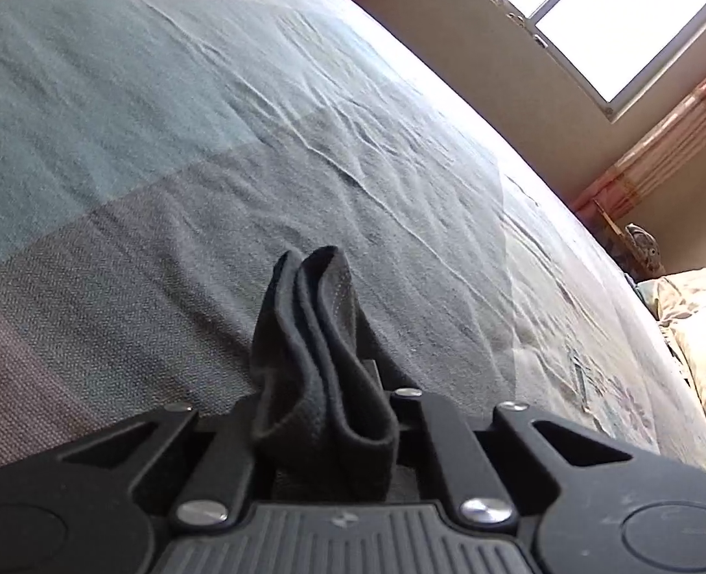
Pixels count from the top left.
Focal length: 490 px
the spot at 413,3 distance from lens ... 219 centimetres
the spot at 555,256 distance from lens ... 71 centimetres
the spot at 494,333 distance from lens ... 35 centimetres
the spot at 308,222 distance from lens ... 27 centimetres
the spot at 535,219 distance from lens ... 76 centimetres
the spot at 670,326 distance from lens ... 132 centimetres
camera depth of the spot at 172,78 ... 27 centimetres
